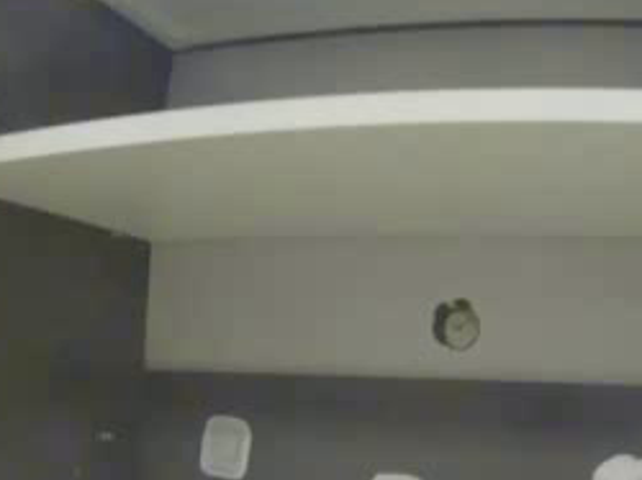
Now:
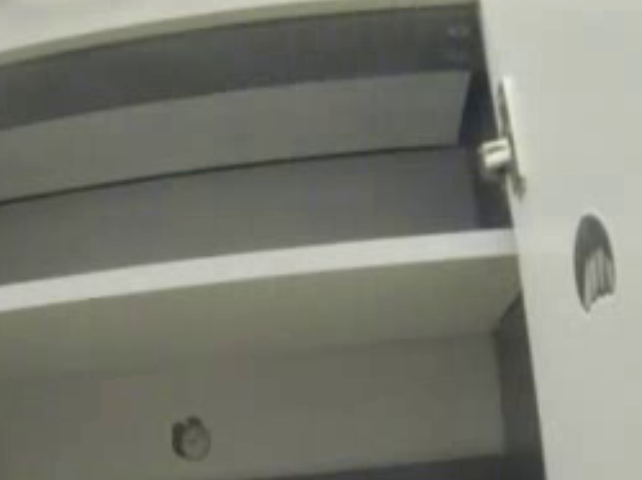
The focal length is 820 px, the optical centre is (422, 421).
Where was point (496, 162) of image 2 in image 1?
out of view
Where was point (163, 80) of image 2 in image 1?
out of view
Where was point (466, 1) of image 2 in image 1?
out of view
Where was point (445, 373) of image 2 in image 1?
out of view
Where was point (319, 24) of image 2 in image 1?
out of view
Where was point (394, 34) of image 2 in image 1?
out of view
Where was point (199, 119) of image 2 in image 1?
out of view
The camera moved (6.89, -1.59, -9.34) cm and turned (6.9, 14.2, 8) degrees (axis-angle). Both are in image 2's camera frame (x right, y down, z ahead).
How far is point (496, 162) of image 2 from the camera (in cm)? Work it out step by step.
Match in image 1: out of view, so can't triangulate
Depth ≈ 38.9 cm
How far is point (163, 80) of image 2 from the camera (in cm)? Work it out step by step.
Match in image 1: out of view, so can't triangulate
Depth ≈ 46.3 cm
